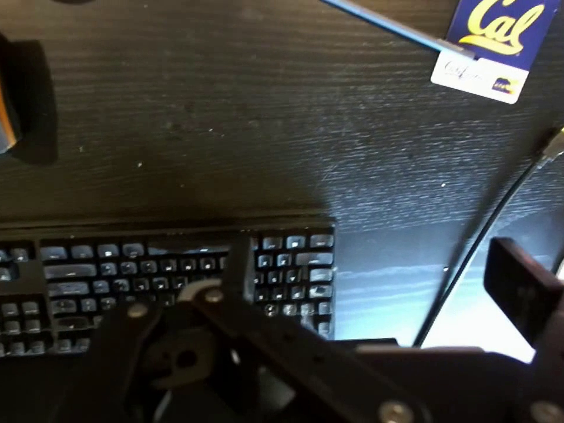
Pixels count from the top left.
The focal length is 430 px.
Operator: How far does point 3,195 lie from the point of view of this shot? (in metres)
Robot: approximately 0.419 metres
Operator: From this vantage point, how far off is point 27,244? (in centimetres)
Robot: approximately 41.5 centimetres
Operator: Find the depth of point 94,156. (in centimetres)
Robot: approximately 41.1 centimetres
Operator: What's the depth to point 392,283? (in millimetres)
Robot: approximately 504 millimetres
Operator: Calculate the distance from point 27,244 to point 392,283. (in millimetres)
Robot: approximately 386 millimetres
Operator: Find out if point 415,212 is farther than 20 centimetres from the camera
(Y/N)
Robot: Y
